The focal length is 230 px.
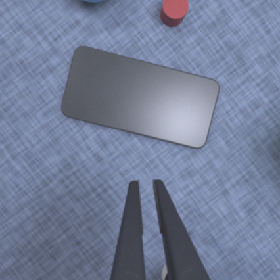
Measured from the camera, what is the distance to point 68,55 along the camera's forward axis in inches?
9.61

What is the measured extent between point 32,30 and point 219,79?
0.205 m

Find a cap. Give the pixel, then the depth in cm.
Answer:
(173, 9), 23.2 cm

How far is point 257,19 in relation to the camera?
256 mm

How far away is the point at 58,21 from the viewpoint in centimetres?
24.3

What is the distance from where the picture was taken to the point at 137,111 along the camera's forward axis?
242 mm

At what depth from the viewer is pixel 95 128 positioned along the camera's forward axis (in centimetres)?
24.8

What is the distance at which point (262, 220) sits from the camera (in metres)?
0.262

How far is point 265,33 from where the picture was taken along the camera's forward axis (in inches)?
10.11

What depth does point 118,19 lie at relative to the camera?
246 millimetres

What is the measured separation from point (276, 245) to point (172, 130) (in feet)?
0.571

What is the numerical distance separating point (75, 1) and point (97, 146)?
0.505 ft

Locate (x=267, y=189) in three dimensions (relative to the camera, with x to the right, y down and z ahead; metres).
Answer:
(0.140, 0.055, 0.262)

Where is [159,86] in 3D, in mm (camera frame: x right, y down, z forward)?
(21, -55, 243)

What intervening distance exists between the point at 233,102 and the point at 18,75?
9.11 inches

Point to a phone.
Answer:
(140,97)
